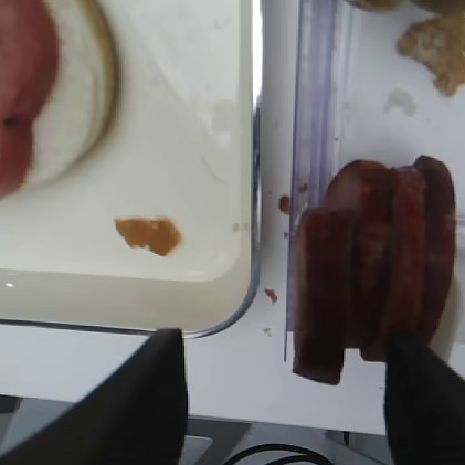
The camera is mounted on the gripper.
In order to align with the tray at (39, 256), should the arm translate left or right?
Left.
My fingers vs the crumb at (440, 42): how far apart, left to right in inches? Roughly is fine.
Right: 2 inches.
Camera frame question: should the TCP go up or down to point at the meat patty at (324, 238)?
Up.
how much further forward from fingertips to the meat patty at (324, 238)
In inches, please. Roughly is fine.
1 inch.
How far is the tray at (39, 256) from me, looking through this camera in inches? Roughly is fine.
9 inches.
